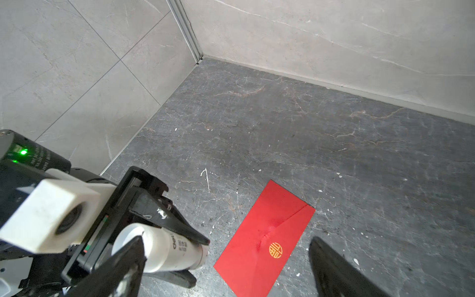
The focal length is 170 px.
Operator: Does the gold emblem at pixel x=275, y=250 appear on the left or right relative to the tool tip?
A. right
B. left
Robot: A
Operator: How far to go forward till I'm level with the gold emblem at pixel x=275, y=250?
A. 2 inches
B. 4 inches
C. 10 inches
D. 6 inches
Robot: D
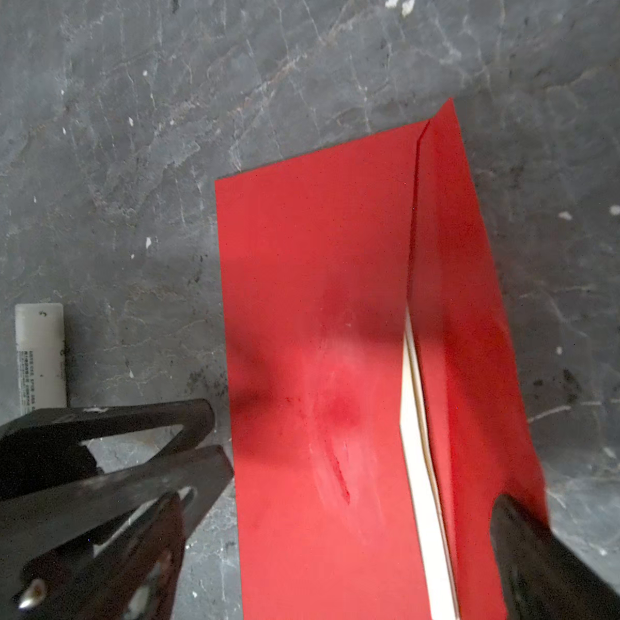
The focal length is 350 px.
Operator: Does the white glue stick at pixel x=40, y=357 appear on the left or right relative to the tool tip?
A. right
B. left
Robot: B
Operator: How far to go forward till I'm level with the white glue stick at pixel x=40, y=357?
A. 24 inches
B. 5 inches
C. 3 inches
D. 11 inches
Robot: B
